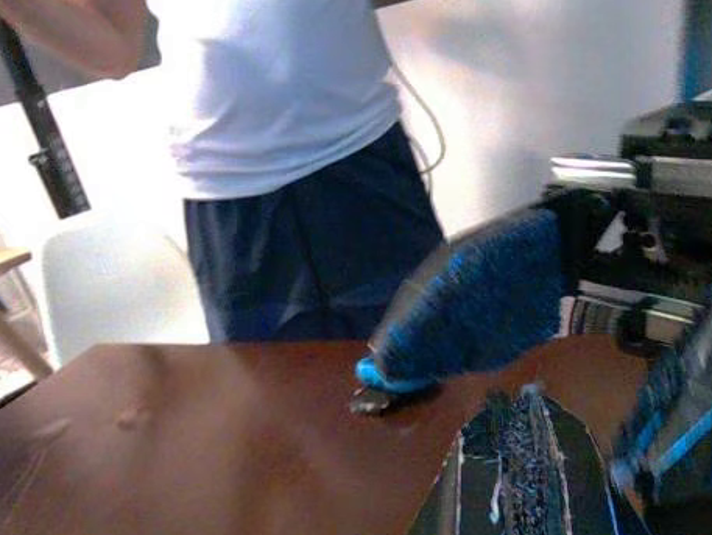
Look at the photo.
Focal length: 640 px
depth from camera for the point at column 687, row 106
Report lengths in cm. About 13.8 cm.
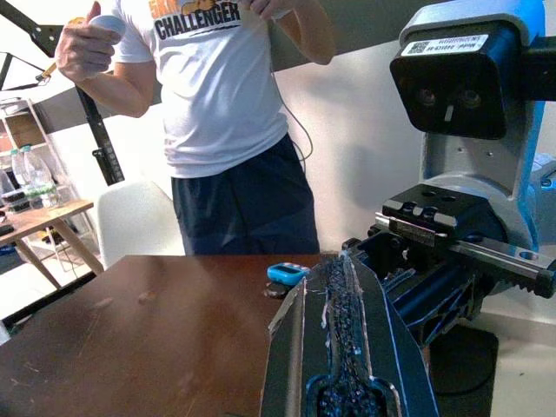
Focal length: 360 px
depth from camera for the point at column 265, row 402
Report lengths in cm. About 6.4 cm.
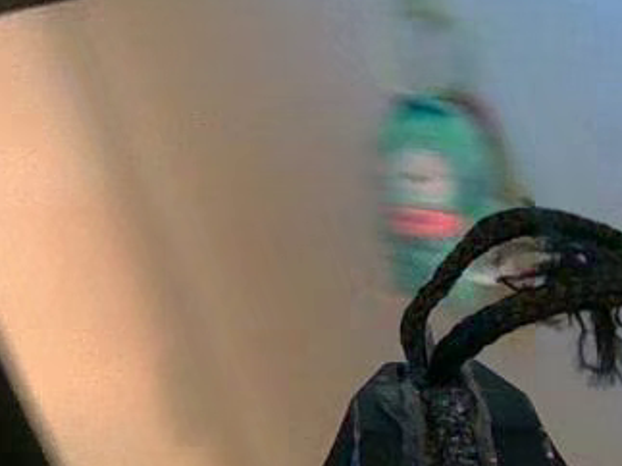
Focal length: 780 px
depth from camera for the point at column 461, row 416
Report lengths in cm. About 8.7 cm.
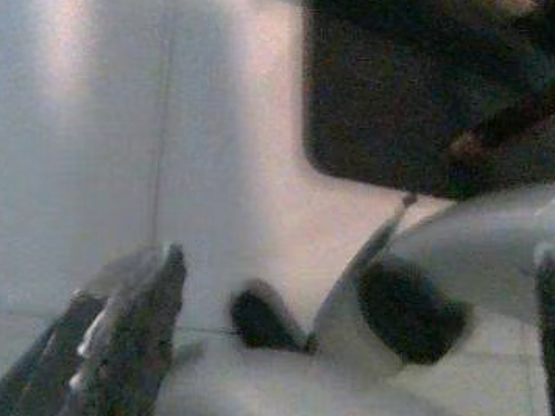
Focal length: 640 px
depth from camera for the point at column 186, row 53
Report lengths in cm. About 75.1 cm.
